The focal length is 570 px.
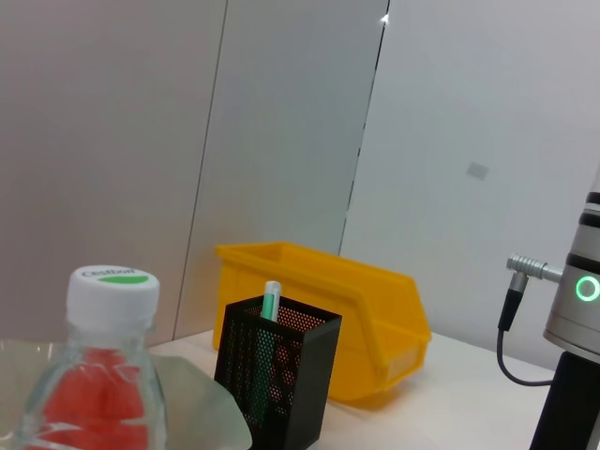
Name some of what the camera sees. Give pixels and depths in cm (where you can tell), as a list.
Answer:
- art knife (270, 315)
- pen holder (277, 382): 43.0 cm

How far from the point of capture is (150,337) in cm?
63.2

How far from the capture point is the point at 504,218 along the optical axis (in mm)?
895

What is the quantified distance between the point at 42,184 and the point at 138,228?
0.120m

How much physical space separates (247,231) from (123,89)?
0.273 metres

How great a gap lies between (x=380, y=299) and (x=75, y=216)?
1.149ft

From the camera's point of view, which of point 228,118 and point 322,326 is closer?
point 322,326

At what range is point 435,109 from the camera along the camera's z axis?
3.076ft

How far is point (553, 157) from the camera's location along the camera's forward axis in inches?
34.06

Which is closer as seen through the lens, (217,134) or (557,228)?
(217,134)

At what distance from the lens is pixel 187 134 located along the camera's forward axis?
1.988 ft

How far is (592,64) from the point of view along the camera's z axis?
2.758 feet

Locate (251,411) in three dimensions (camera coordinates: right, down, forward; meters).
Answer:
(-0.032, 0.142, 0.442)

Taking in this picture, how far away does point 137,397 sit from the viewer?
21.7 cm

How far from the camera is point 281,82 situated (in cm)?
73.7

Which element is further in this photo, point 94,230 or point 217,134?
point 217,134

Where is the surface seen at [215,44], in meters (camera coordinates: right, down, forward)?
(-0.084, -0.195, 0.613)

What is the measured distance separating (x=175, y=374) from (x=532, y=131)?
0.679 metres
